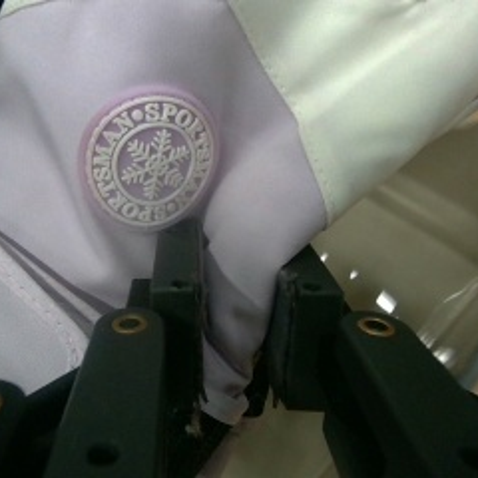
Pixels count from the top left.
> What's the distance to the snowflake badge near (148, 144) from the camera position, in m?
0.083 m
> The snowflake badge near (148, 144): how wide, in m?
0.026 m
